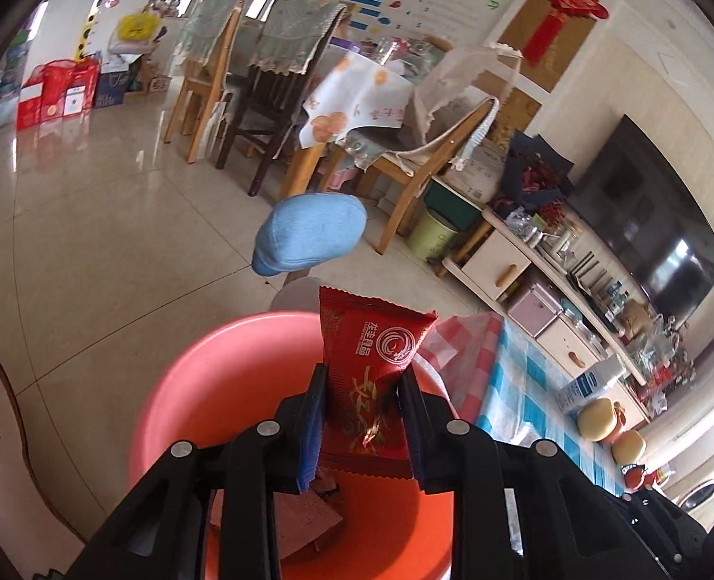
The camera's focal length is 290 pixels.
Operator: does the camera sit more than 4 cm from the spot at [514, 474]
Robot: Yes
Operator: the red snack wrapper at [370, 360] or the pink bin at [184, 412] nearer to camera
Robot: The red snack wrapper
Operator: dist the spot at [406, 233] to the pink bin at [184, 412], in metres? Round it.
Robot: Roughly 1.63 m
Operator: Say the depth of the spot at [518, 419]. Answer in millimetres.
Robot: Roughly 317 mm
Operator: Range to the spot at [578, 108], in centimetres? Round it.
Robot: Roughly 102 cm
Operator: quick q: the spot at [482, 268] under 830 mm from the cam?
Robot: No
